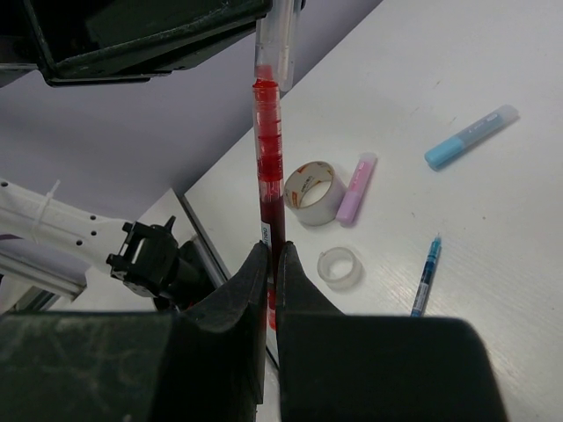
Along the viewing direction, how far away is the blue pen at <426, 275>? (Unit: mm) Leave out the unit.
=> 367
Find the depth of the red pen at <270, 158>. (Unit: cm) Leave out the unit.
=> 12.6
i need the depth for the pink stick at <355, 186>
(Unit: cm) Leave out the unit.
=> 47.8
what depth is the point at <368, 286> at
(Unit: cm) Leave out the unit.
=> 40.3
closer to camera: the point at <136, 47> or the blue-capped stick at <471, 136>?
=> point at <136, 47>
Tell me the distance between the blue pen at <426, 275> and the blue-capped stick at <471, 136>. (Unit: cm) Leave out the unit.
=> 18.8
